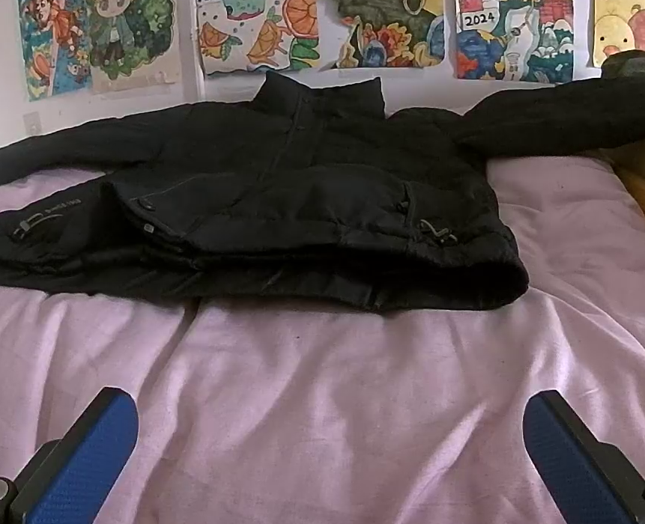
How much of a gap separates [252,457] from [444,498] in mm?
72

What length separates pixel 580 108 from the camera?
497mm

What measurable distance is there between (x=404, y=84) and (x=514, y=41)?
0.256m

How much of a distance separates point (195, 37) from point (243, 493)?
98.4 cm

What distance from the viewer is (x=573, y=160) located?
18.96 inches

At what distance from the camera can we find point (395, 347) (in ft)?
0.701

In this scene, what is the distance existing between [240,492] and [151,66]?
1.029 meters

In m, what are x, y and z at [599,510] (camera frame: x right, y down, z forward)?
(0.051, 0.047, 0.064)

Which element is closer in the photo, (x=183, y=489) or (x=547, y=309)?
(x=183, y=489)

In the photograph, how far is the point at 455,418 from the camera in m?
0.169

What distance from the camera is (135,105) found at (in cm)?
99.3

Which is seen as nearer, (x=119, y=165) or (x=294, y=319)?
(x=294, y=319)

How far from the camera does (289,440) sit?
16.7cm

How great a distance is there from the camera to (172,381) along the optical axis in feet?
0.649

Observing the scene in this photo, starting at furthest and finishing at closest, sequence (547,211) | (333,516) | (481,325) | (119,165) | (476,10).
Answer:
1. (476,10)
2. (119,165)
3. (547,211)
4. (481,325)
5. (333,516)

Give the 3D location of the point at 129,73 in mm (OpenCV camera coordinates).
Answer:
(-465, -447, 956)

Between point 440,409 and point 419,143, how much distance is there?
0.516 m

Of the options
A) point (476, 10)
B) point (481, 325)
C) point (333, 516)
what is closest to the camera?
point (333, 516)

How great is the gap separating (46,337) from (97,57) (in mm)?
991

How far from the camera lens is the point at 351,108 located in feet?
2.615

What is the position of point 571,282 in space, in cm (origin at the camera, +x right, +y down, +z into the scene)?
(16.2, 1.4, 26.7)

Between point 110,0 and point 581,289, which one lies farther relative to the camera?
point 110,0

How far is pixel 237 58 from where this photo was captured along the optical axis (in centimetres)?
91.0
